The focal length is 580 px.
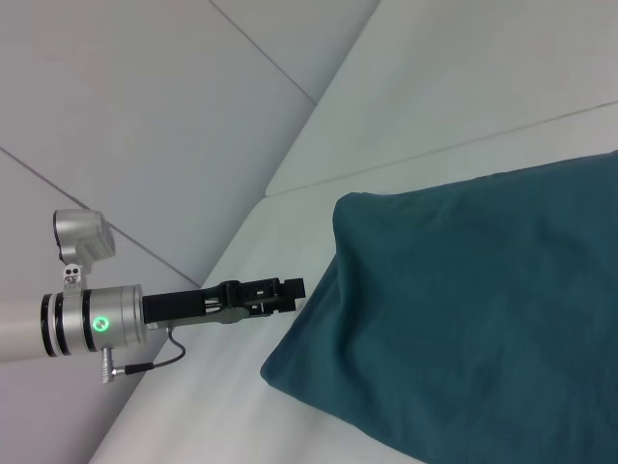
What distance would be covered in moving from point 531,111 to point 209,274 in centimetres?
61.1

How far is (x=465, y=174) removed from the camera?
21.08 inches

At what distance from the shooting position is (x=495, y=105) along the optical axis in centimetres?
57.0

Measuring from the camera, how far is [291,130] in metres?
1.05

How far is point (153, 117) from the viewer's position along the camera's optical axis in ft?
3.02

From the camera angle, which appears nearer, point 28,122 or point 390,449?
point 390,449

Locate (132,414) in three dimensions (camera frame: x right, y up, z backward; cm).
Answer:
(-25.3, -25.0, -81.9)

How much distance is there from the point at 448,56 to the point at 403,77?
0.300 ft

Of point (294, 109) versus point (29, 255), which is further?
point (294, 109)

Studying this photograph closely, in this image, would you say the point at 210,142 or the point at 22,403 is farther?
the point at 210,142

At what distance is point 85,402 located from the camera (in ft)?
2.85

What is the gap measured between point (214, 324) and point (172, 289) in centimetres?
18.8

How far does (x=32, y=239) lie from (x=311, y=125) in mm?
470

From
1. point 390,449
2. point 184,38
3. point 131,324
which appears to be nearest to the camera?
point 390,449

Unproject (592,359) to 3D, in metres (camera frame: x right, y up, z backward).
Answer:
(0.152, -0.069, -0.325)

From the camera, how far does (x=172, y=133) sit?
93.9cm

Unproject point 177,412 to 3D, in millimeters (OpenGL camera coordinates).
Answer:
(-165, -214, -706)

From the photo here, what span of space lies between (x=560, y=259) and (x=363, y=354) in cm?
17.4

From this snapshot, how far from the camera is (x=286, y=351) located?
22.66 inches

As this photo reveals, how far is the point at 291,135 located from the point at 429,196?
0.54 metres

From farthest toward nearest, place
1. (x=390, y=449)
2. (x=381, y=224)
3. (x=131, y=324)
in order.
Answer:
(x=381, y=224) > (x=131, y=324) > (x=390, y=449)

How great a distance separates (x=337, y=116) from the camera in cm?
92.4

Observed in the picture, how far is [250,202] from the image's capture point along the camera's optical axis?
101.2 centimetres
